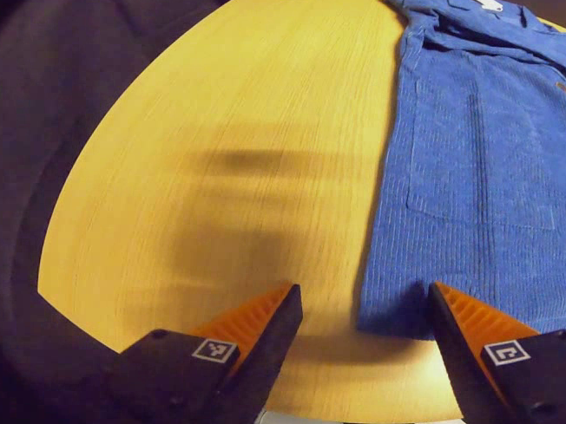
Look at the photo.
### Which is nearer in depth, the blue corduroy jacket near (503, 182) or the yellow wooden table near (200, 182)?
The blue corduroy jacket

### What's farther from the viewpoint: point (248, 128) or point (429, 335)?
Point (248, 128)

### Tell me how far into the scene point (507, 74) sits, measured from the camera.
191 mm

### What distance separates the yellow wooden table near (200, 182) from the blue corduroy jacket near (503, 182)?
236 mm

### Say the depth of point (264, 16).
345 mm

